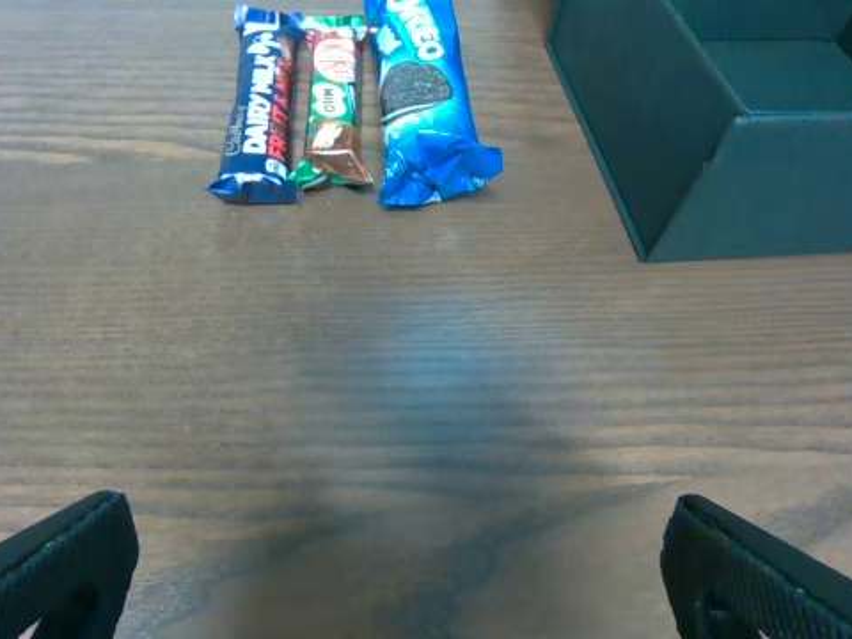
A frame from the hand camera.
From the camera's viewpoint, would 'go right of the blue chocolate bar at (251, 183)' be a good hint for finding the blue oreo packet at (444, 165)?
=> yes
A point further along the ray from the blue chocolate bar at (251, 183) past the blue oreo packet at (444, 165) lies on which side of the blue oreo packet at (444, 165), left or right?
=> right
